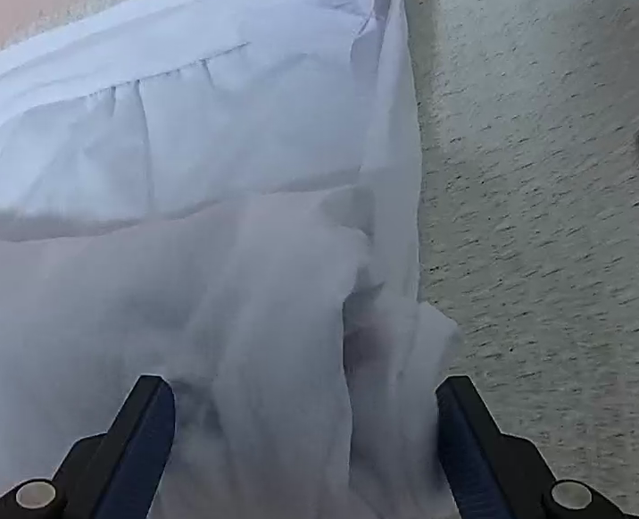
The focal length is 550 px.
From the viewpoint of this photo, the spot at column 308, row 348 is 4.3 in away.
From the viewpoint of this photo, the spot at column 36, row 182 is 6.9 in away.
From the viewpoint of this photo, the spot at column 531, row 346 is 5.0 in away.
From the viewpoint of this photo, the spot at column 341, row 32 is 6.1 in away.
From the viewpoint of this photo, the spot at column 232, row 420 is 4.4 in away.
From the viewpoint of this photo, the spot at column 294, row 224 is 4.7 in away.
